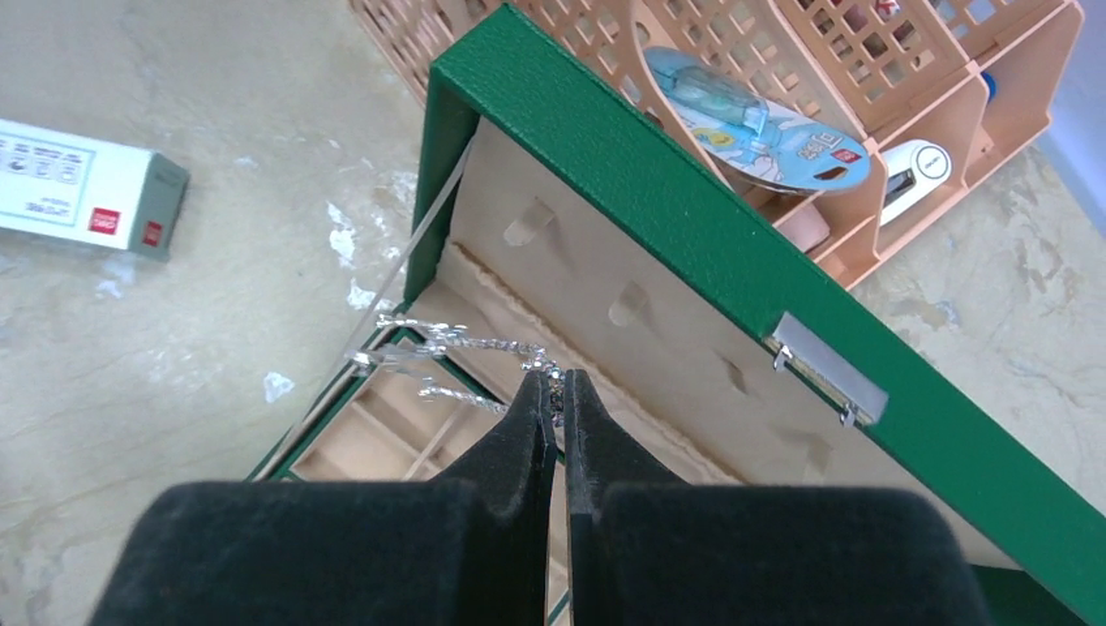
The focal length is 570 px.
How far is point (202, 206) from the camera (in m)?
0.325
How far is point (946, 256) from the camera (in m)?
0.392
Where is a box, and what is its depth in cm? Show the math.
Location: (90, 189)
Endpoints: (75, 240), (96, 140)
Span in pixels = √((96 - 75)² + (240 - 140)²) = 102 px
Real span ≈ 5.3 cm
Depth = focal length × real span / span in pixels = 570 × 5.3 / 102 = 29.6 cm
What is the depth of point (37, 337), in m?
0.306
